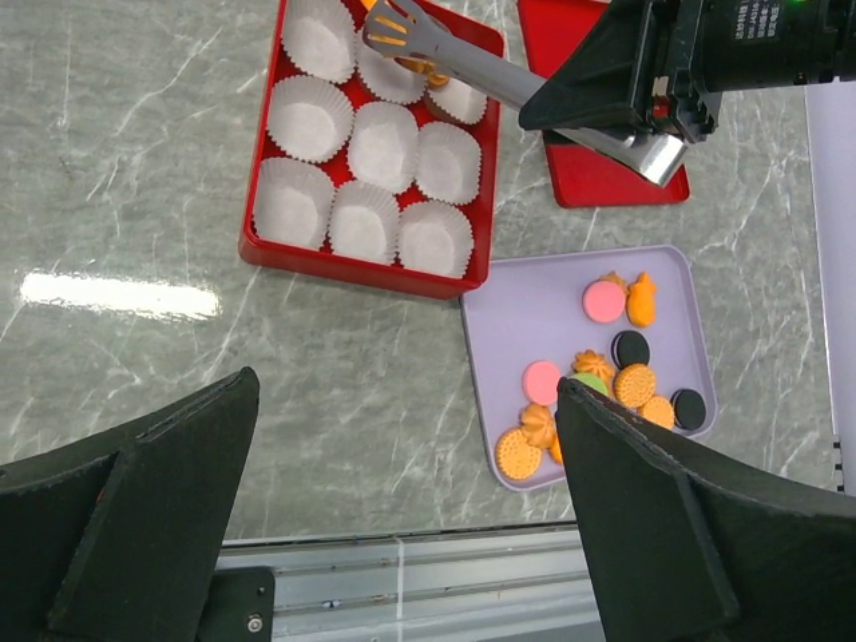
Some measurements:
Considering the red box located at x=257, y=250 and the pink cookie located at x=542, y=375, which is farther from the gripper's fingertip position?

The pink cookie

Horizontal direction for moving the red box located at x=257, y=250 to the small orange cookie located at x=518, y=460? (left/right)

Right

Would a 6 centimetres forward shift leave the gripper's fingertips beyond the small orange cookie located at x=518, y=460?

No

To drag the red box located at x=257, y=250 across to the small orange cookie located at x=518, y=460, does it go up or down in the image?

Down

